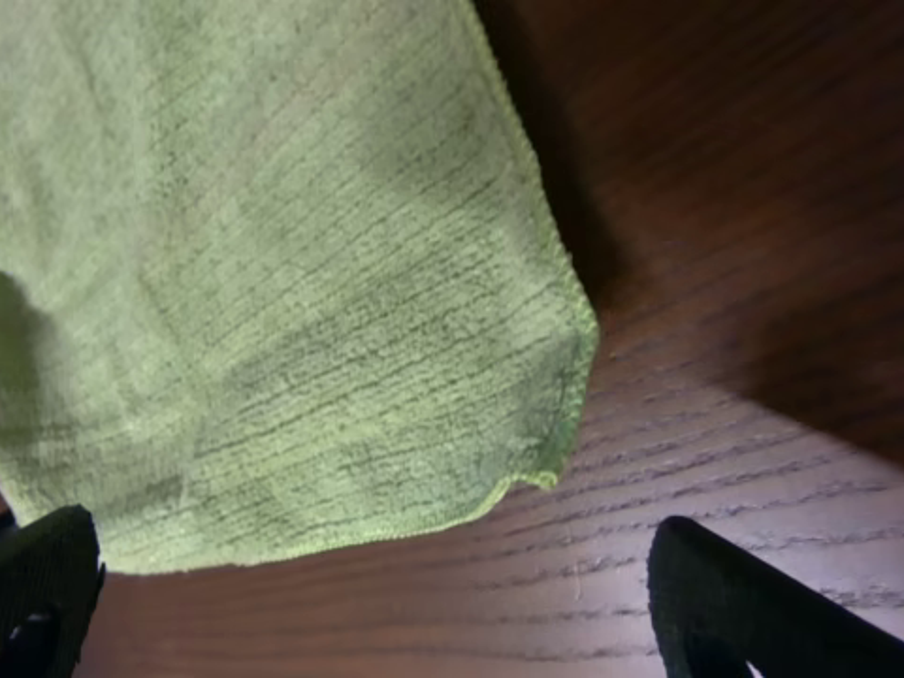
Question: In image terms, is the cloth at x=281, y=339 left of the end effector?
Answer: yes

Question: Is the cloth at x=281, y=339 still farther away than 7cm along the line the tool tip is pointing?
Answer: yes

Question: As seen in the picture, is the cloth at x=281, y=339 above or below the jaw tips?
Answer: above

